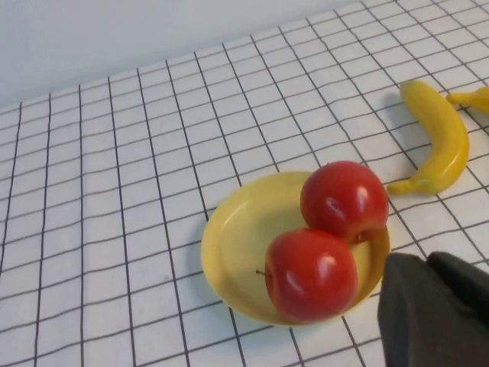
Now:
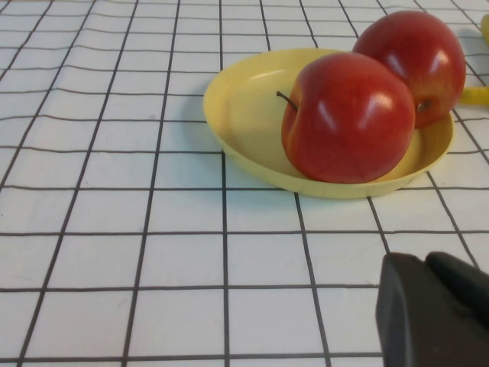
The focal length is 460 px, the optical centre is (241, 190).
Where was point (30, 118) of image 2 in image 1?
[79, 310]
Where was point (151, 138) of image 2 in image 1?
[172, 300]
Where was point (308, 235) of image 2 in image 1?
[305, 363]
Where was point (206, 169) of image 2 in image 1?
[219, 320]
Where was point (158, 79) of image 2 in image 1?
[159, 234]
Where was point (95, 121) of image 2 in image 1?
[126, 295]
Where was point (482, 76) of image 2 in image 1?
[410, 152]
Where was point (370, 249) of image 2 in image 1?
[351, 364]
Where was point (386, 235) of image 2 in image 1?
[359, 348]
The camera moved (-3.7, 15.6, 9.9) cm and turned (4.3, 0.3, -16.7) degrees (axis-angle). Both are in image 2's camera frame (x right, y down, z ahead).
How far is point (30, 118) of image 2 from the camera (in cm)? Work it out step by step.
Same point in image 1: (79, 310)
Lens distortion: small
Corrected for the turn = (79, 310) rotated by (-4.3, -0.3, 16.7) degrees = (40, 294)
Shift in y = 294 - 118 = 176 px
Pixels from centre = 294 - 190 = 104 px
Depth = (focal length · move down - pixels from centre · move ahead) / shift = (460 · 15.6 - 104 · 9.9) / 176 = (7176 - 1029.6) / 176 = 6146.4 / 176 = 34.9 cm
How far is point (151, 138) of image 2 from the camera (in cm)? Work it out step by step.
Same point in image 1: (172, 300)
Lens distortion: small
Corrected for the turn = (172, 300) rotated by (-4.3, -0.3, 16.7) degrees = (134, 311)
Shift in y = 311 - 138 = 173 px
Pixels from centre = 311 - 190 = 121 px
Depth = (focal length · move down - pixels from centre · move ahead) / shift = (460 · 15.6 - 121 · 9.9) / 173 = (7176 - 1197.9) / 173 = 5978.1 / 173 = 34.6 cm
